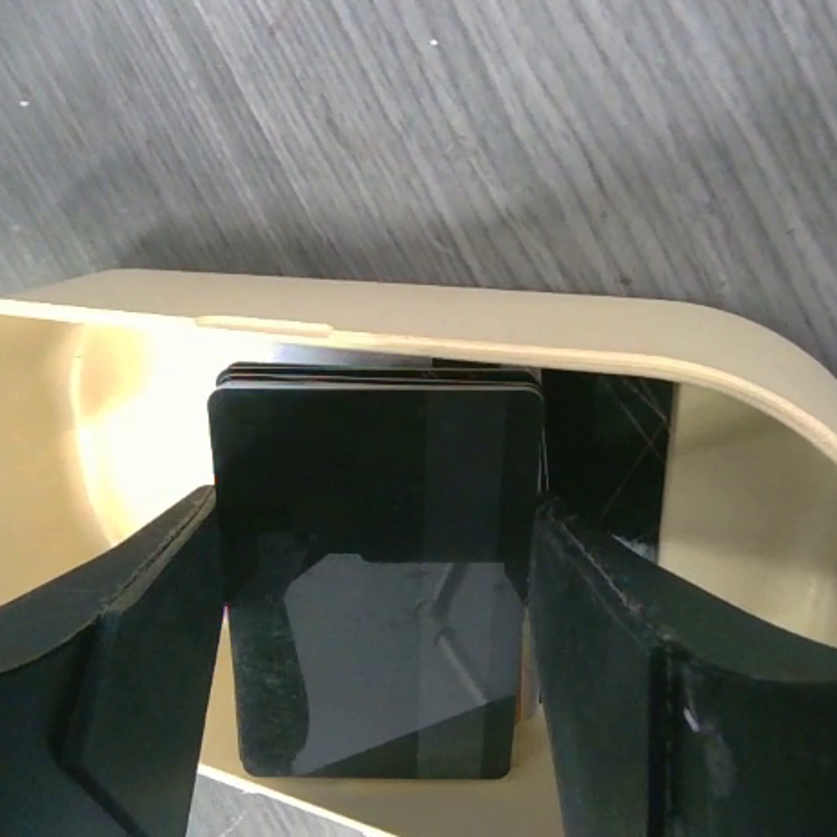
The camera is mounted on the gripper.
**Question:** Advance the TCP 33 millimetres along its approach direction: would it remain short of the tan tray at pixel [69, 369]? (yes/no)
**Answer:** yes

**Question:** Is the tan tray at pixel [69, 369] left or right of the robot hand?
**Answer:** Compared with the jaws, the tan tray at pixel [69, 369] is off to the left.

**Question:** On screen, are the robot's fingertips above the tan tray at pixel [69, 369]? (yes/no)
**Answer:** No.

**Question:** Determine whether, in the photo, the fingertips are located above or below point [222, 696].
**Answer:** The fingertips appear above point [222, 696] in the photo.

